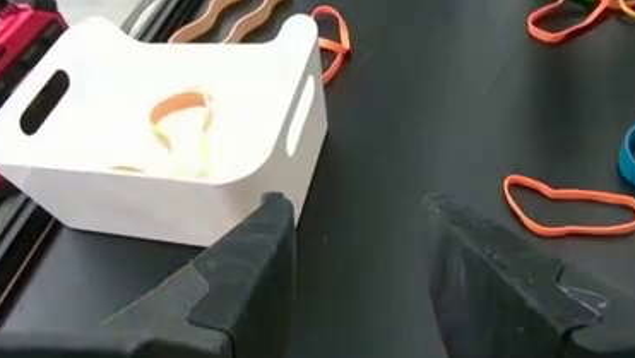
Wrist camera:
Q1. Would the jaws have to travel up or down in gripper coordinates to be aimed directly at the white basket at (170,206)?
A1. down

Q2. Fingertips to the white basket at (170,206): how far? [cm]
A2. 22.1

